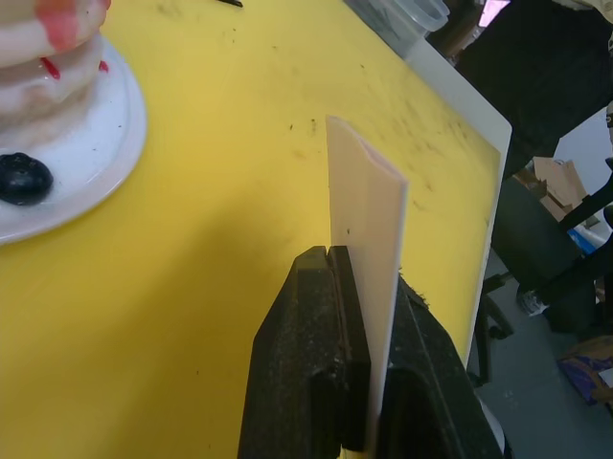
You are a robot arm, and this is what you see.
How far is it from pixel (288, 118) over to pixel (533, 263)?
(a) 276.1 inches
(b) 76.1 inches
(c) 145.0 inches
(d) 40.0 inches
d
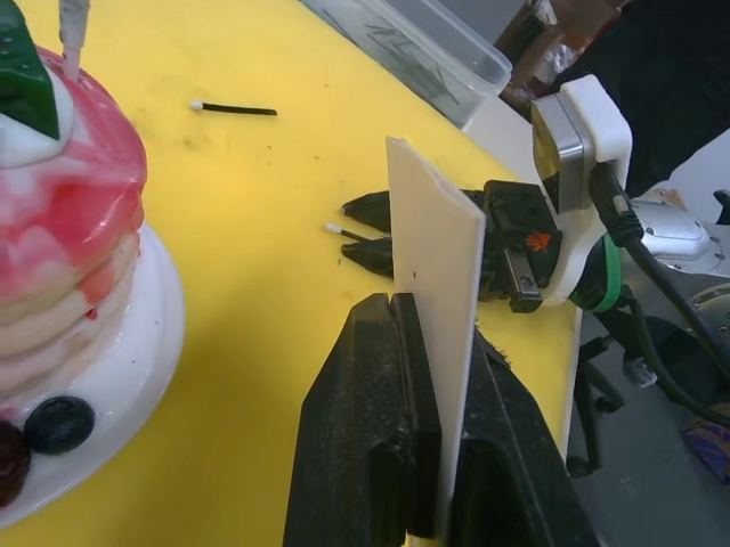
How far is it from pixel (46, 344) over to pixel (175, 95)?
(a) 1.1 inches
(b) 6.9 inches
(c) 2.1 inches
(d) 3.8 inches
b
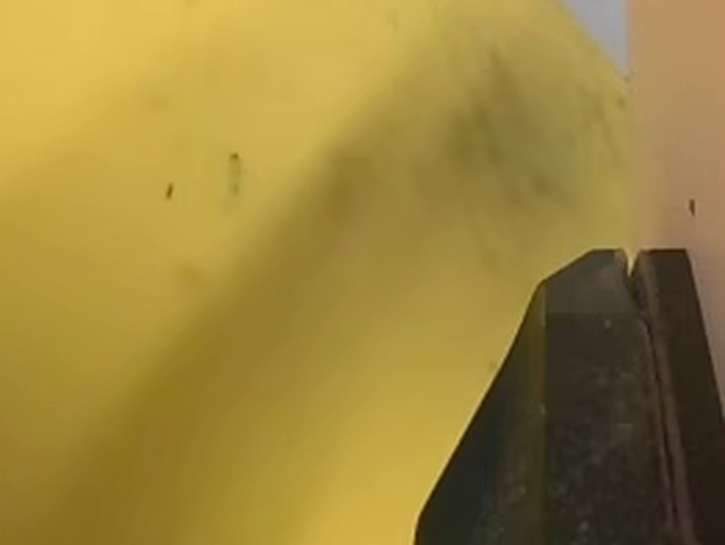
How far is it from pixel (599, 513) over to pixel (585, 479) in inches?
0.1 inches.
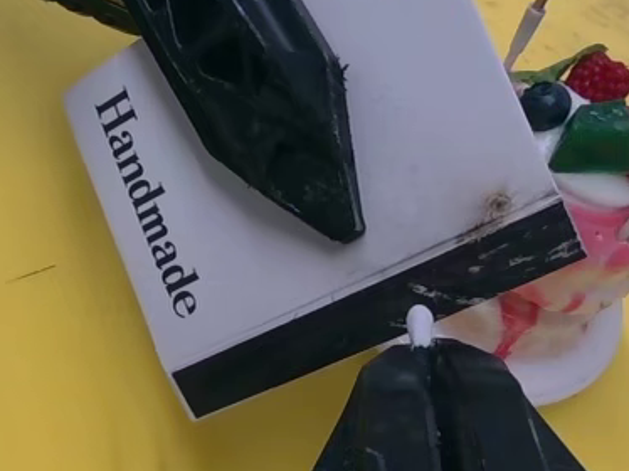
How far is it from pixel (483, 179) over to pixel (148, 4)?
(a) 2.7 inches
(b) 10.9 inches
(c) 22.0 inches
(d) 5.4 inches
a
